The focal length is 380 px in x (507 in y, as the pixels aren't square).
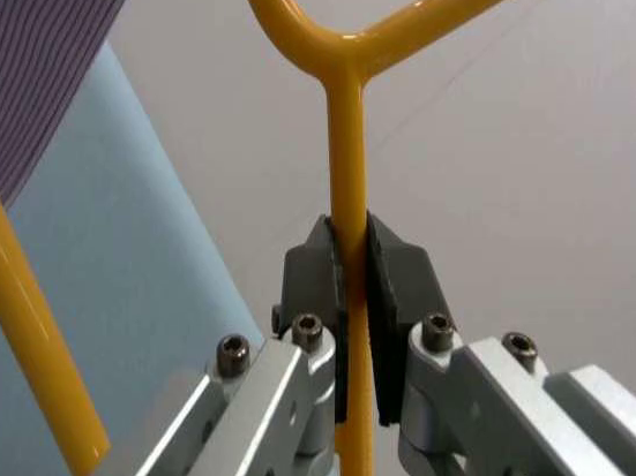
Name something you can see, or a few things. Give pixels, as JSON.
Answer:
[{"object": "orange hanger", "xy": [345, 140]}]

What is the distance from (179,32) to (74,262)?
1.196ft

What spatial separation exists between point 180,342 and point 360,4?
565 mm

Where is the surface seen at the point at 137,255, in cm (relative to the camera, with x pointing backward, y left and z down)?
(-47.8, 23.2, 1.7)

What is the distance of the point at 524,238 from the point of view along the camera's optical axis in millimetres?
680

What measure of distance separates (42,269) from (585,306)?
2.801 ft

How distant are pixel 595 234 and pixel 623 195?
0.09 m

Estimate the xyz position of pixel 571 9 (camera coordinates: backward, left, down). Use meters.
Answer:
(-0.766, -0.518, -0.349)

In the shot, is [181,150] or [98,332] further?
[181,150]

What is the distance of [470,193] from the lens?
2.242 ft

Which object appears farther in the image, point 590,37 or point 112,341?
point 590,37

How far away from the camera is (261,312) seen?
608 mm

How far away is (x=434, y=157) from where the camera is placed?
687 mm

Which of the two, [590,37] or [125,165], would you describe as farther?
[590,37]

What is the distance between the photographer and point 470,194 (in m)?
0.68

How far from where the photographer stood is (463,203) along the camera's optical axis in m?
0.68

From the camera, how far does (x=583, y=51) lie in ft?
2.49

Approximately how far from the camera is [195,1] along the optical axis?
0.68m
